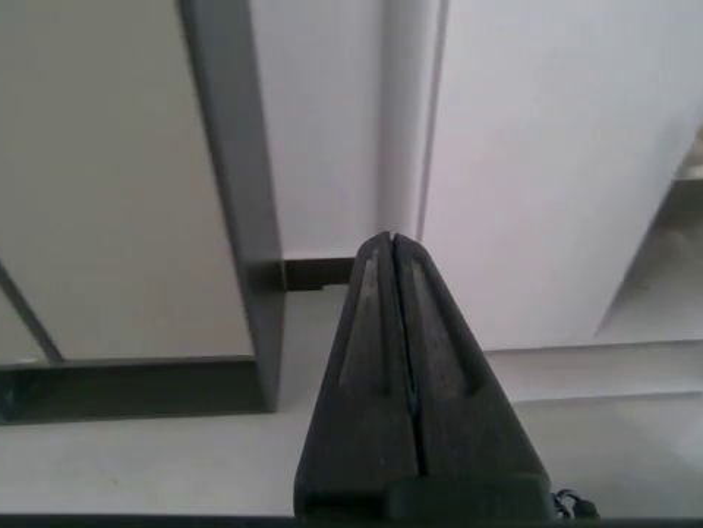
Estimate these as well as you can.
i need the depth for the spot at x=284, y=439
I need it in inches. 24.4 in
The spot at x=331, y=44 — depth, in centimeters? 57.4 cm
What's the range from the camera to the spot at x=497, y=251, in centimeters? 47.0 cm
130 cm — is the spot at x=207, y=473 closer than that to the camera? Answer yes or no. yes
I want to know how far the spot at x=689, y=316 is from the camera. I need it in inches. 23.6 in
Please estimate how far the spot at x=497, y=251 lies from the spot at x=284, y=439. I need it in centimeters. 36.6 cm
